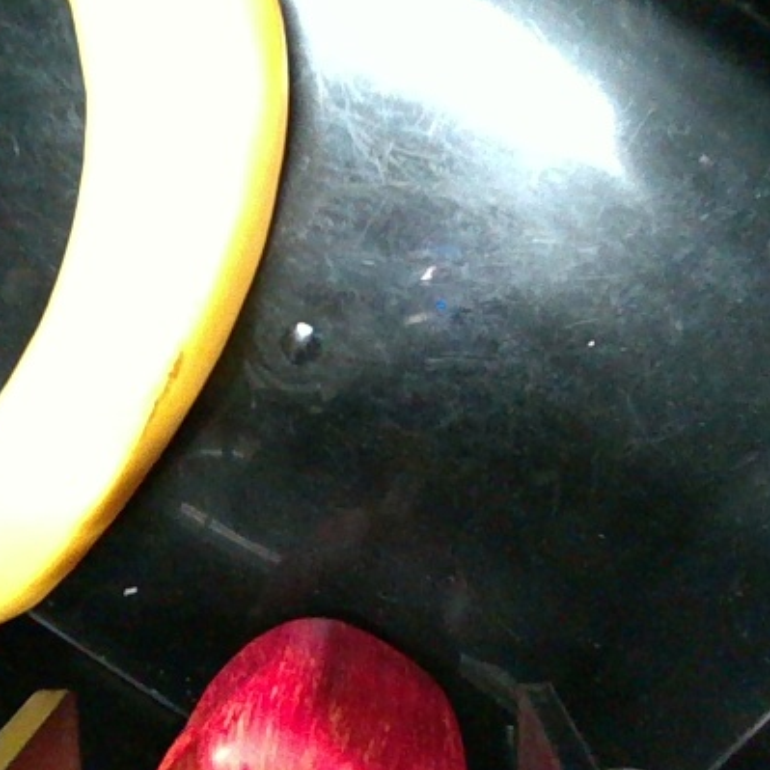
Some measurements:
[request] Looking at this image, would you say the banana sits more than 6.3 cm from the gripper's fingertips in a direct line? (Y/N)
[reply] Y
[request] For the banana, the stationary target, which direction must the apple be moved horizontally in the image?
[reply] Left
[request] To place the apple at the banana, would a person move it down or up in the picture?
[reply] Up
